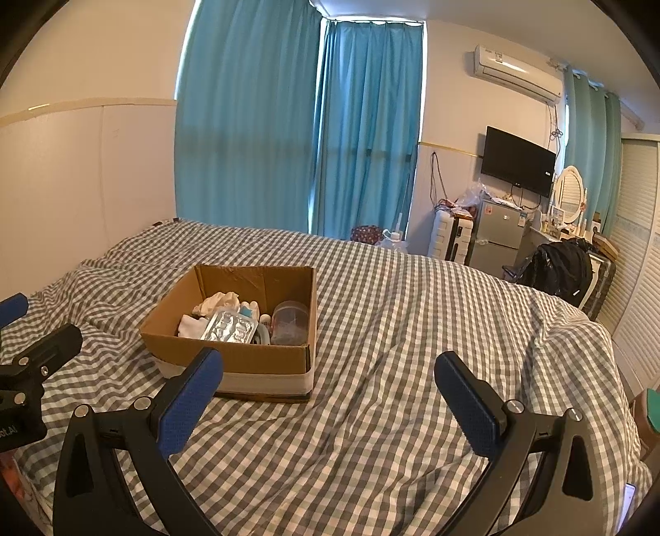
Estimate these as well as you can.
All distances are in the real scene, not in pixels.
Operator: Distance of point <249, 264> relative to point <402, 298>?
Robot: Around 0.363 m
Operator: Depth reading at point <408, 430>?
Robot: Around 0.248 m
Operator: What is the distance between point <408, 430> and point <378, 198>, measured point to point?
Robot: Around 2.257 m
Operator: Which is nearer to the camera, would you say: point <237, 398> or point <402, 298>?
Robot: Point <237, 398>
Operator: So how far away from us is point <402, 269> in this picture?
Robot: Around 0.592 m
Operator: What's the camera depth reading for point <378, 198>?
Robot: Around 2.278 m
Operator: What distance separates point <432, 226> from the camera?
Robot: Around 2.099 m
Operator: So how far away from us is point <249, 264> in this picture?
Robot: Around 0.598 m
